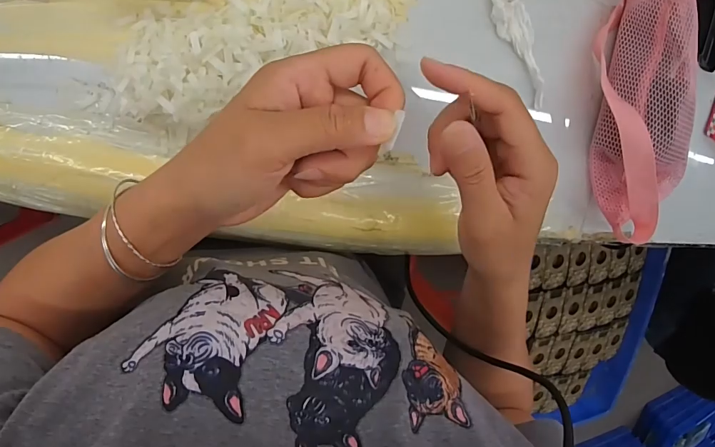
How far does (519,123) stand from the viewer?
217 mm

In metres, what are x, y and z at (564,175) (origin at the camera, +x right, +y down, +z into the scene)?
(0.200, -0.040, 0.387)

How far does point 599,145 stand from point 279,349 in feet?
1.11

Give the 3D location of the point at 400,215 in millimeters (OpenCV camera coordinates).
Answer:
(35, -6, 353)

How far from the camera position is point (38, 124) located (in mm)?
275

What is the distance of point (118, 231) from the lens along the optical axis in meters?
0.23

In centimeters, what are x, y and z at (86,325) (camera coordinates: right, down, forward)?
(-18.3, 7.7, 25.6)

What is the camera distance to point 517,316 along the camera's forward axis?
1.004 ft

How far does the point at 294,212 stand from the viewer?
1.110ft

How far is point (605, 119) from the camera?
14.26 inches

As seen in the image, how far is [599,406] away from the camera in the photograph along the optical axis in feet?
2.60

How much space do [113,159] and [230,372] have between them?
0.658 feet

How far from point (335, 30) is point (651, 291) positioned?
75.7 centimetres

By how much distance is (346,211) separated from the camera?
343mm

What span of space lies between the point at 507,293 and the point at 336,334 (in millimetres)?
120

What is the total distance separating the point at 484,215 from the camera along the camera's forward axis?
0.756ft

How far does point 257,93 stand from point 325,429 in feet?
0.55
